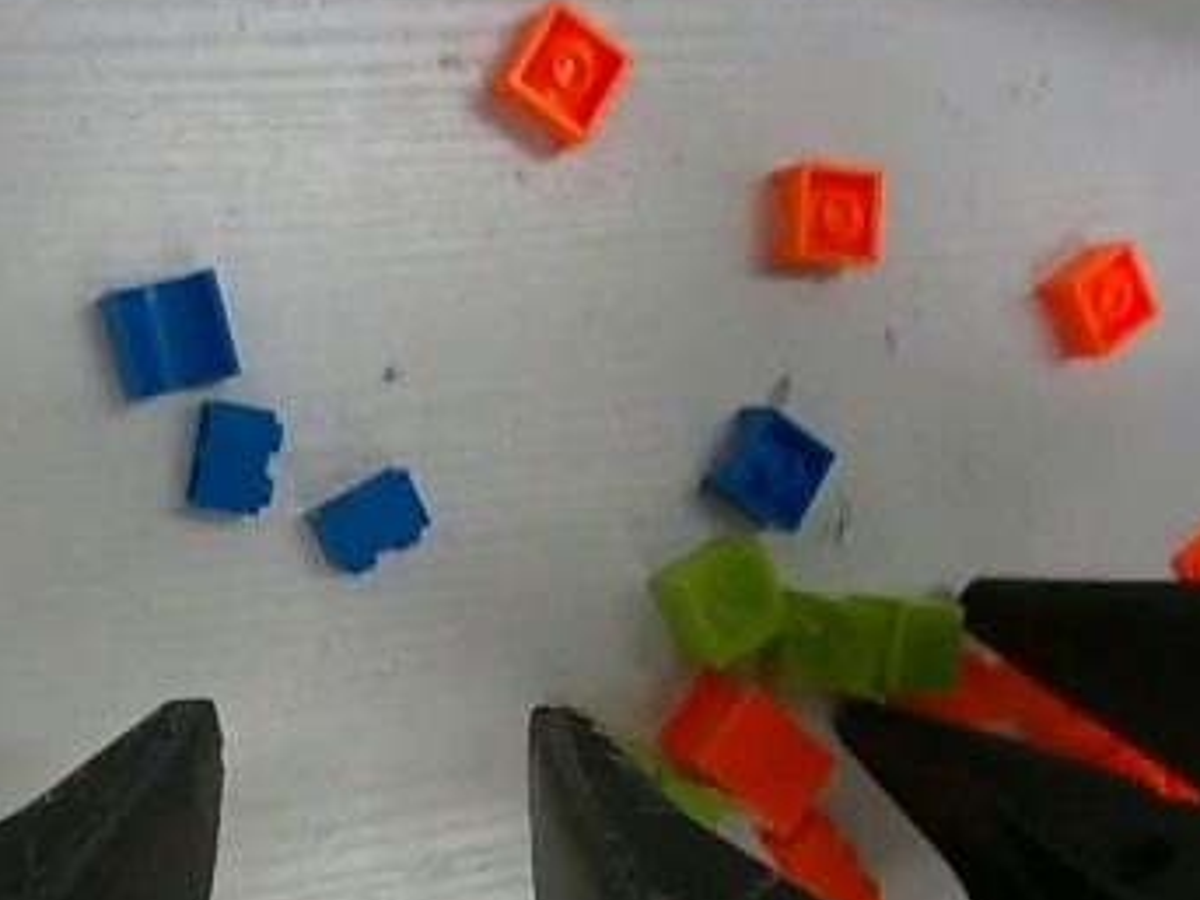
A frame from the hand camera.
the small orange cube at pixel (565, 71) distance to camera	21.0 cm.
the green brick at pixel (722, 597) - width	1.9 cm.
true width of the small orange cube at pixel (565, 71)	1.7 cm.
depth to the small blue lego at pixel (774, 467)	23.0 cm.
